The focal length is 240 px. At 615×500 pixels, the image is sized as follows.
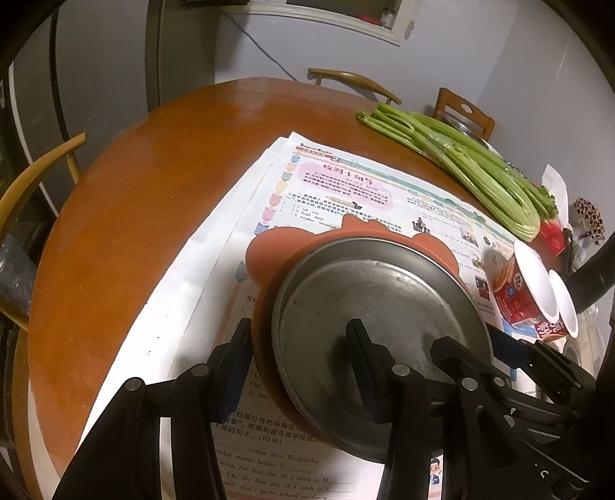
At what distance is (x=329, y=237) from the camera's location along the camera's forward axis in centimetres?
14.2

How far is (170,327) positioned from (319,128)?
331mm

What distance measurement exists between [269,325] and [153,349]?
79mm

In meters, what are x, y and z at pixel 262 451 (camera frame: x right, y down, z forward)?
(-0.022, 0.103, 0.099)

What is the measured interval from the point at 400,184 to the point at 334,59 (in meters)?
1.126

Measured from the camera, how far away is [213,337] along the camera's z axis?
5.10 inches

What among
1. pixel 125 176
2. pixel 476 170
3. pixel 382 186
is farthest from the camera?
pixel 476 170

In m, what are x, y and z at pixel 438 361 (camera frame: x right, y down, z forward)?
(0.078, 0.057, 0.113)

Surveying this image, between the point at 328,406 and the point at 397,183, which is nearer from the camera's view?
the point at 328,406

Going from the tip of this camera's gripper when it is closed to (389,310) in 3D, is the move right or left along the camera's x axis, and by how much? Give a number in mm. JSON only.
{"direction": "right", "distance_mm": 54}

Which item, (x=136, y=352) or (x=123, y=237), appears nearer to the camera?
(x=136, y=352)

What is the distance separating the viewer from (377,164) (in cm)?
29.1

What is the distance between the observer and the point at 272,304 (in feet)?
0.366

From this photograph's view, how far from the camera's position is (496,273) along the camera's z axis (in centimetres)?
22.6

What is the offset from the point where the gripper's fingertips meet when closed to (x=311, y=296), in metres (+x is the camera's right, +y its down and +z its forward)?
(0.005, -0.016, 0.000)

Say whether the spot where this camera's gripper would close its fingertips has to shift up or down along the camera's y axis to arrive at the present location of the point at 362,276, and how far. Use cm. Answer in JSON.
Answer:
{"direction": "up", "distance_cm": 2.6}

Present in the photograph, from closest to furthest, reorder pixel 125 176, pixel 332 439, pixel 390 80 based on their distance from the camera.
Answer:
pixel 332 439
pixel 125 176
pixel 390 80

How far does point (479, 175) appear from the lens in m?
0.301

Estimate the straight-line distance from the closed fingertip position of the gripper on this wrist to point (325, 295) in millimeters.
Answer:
21

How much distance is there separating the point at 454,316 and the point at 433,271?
3.6 centimetres

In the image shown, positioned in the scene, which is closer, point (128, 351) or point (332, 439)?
point (332, 439)

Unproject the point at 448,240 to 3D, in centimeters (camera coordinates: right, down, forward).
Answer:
(16.5, -2.6, 23.3)

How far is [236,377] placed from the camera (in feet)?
0.269

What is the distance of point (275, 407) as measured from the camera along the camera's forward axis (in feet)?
0.378

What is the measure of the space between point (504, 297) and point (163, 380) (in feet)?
1.016

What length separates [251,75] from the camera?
3.136 feet

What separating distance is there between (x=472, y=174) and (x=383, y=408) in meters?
0.408
